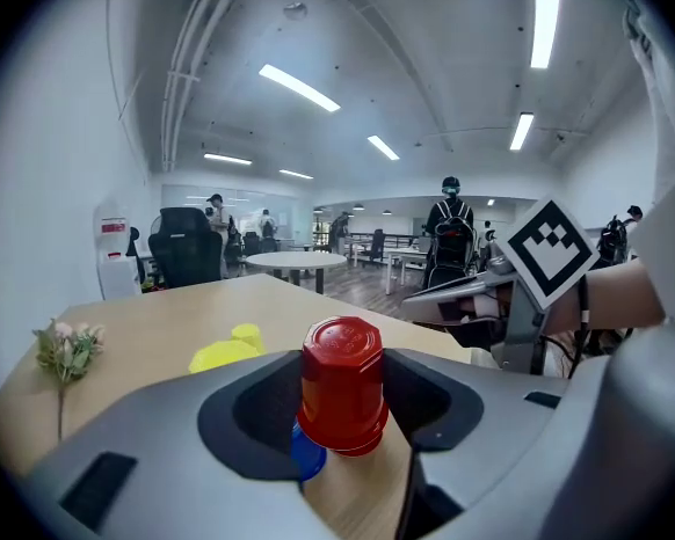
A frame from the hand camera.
(1) In this picture, how far from the camera is the point at 394,328? Give it in centimetres. A rough figure will do.
Solution: 43 centimetres or so.
(2) Quick one: depth of the point at 341,414? Give it in centimetres. A rough figure will do.
Solution: 9 centimetres or so.
(3) From this vantage point, how far off is the point at 262,162? Give it in centimetres. A rough figure will do.
Solution: About 478 centimetres.
(4) Checking: how far is the point at 380,291 from my camera right now? Give it in centimetres. A rough figure will do.
Solution: 304 centimetres from the camera.
